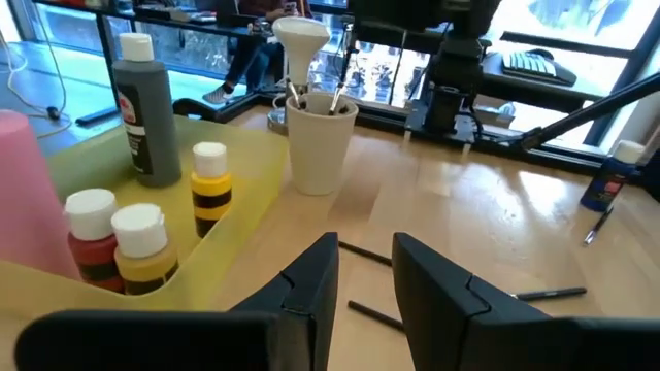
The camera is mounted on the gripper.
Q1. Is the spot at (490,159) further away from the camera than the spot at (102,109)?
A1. No.

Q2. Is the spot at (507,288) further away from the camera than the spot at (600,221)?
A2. No.

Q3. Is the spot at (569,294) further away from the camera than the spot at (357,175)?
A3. No.

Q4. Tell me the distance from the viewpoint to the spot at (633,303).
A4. 32.3cm.

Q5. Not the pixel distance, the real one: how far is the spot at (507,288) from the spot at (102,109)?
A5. 306.0cm.

